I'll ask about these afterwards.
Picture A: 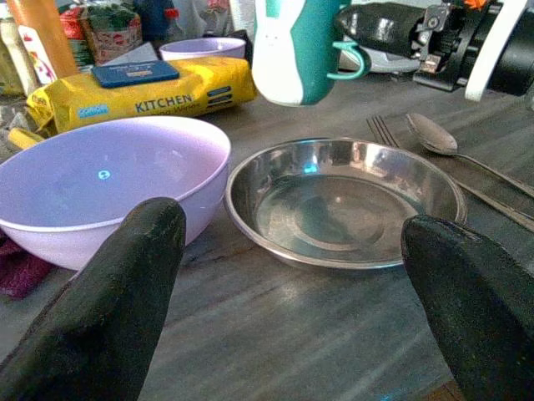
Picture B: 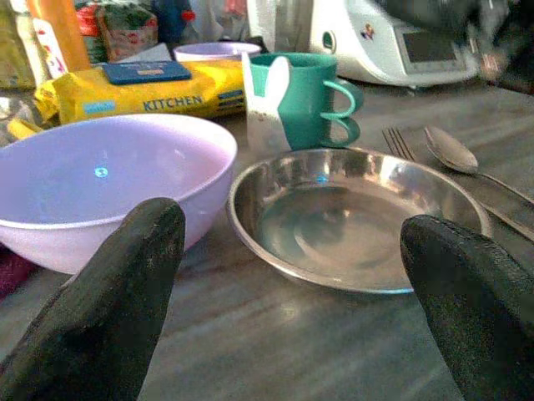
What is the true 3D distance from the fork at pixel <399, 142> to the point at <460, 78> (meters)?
0.284
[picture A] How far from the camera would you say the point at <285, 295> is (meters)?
0.190
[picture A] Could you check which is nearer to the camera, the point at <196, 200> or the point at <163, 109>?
point at <196, 200>
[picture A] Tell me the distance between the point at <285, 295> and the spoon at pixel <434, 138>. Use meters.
0.236
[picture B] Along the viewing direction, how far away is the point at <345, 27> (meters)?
0.512
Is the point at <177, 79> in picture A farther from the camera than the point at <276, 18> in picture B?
no
